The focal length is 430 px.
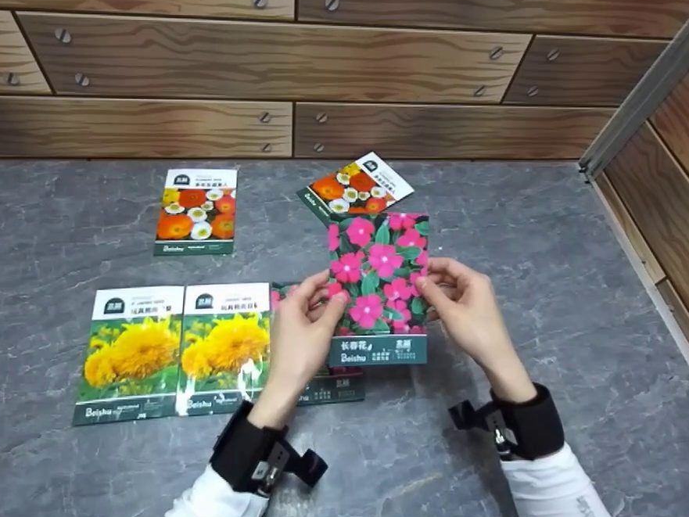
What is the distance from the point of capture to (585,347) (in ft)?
2.035

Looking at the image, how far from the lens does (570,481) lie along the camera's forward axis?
41.6cm

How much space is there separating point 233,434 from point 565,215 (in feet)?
2.159

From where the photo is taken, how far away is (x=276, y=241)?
65.1 cm

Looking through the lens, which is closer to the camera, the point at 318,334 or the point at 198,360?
the point at 318,334

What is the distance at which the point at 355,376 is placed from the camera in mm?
552

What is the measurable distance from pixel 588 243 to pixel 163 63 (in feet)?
2.398

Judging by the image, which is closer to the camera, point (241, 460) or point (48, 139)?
point (241, 460)

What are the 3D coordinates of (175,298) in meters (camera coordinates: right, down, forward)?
(-0.231, 0.054, 0.576)

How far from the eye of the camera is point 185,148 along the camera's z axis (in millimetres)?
730

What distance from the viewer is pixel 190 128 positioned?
700 millimetres

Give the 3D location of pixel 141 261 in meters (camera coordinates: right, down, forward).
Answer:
(-0.292, 0.004, 0.605)

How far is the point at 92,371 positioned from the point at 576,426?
2.006ft

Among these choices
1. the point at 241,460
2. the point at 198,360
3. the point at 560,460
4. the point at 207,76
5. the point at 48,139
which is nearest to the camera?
the point at 241,460

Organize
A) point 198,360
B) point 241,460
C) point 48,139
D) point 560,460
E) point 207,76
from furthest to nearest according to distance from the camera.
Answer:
point 48,139 → point 207,76 → point 198,360 → point 560,460 → point 241,460

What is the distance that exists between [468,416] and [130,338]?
424 mm

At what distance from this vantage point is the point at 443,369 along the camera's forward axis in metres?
0.575

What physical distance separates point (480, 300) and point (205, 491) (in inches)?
12.58

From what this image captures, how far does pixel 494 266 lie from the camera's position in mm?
678

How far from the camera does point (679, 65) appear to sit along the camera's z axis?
26.55 inches

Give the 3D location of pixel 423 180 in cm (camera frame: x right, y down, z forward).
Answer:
(13.9, -13.9, 75.7)

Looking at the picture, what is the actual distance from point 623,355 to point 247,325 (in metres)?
0.533

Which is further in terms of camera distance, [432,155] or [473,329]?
[432,155]
